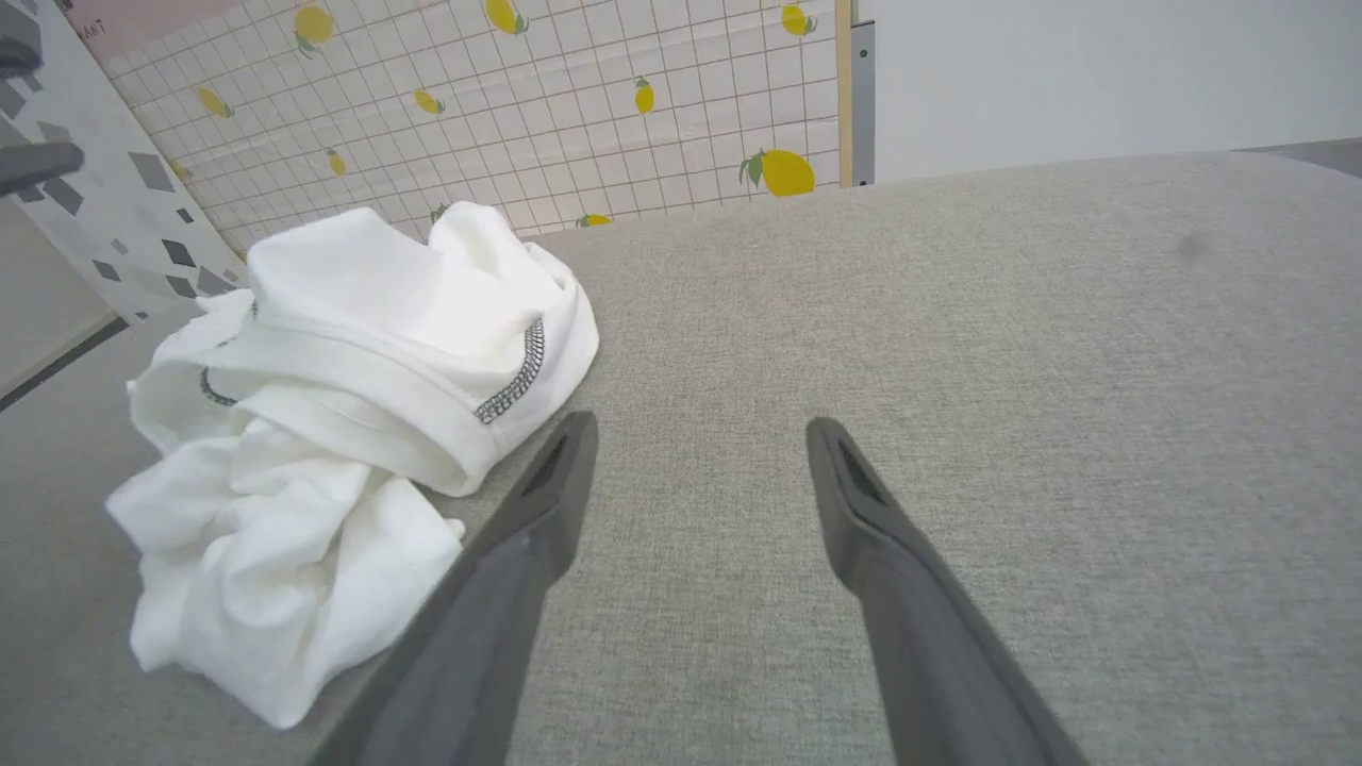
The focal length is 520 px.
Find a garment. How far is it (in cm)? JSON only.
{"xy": [352, 287], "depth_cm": 18.2}
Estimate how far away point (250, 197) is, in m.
1.004
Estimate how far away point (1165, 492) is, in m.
0.150
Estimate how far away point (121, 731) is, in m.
0.159
